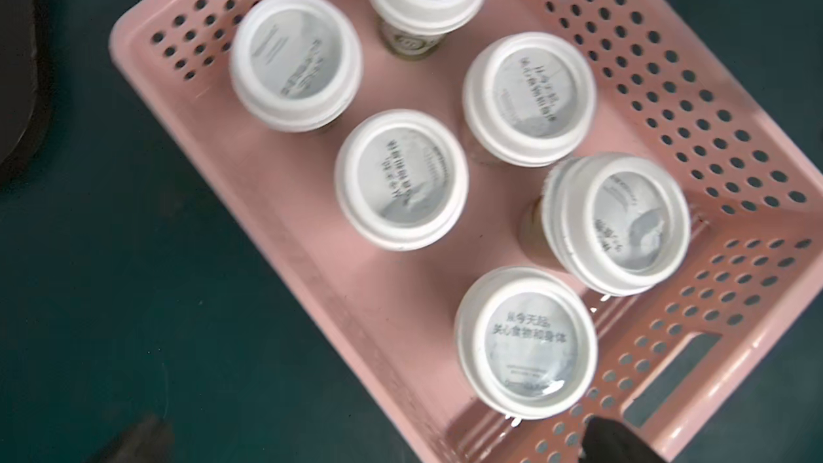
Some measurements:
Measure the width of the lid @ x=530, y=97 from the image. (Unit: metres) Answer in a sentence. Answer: From the image, the width of the lid @ x=530, y=97 is estimated at 0.071m.
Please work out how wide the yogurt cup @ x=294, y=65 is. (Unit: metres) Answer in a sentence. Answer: The span of the yogurt cup @ x=294, y=65 from edge to edge is 0.069m.
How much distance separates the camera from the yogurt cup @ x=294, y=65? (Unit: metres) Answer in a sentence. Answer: From the look of it, the yogurt cup @ x=294, y=65 is 0.235m from the camera.
